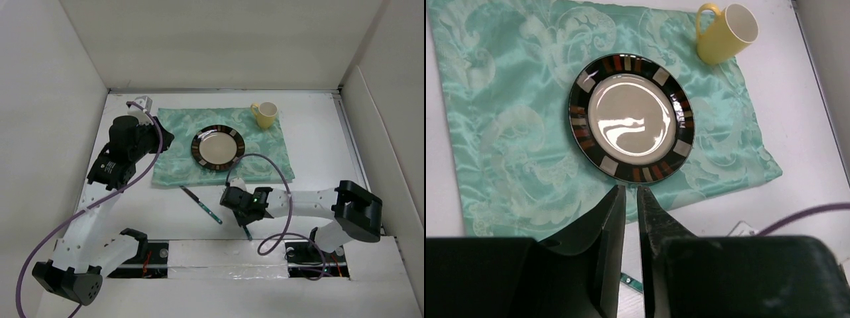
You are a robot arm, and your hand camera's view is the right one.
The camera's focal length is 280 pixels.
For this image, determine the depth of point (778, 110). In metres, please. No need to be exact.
0.64 metres
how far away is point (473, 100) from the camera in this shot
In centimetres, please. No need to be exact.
38 centimetres
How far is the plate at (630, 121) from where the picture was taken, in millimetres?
470 millimetres
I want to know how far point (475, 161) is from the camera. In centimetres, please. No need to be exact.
37 centimetres
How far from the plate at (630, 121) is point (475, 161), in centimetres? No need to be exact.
24 centimetres
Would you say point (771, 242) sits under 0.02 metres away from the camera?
no
